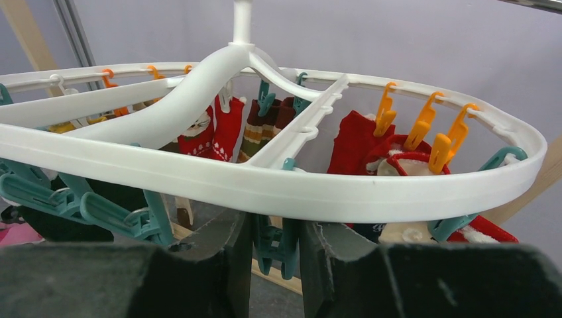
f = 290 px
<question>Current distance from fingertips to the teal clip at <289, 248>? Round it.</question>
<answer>4 centimetres</answer>
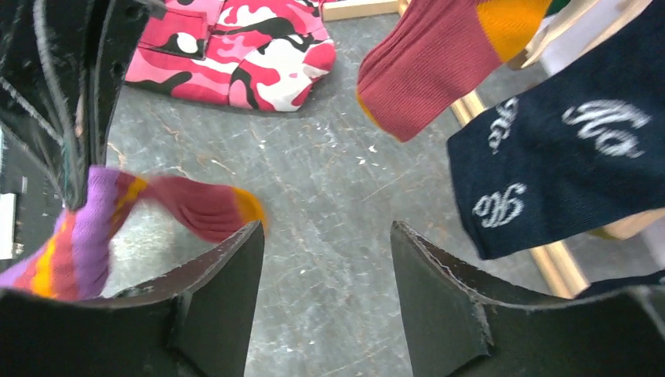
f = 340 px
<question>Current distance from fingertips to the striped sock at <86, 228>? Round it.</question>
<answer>13 centimetres</answer>
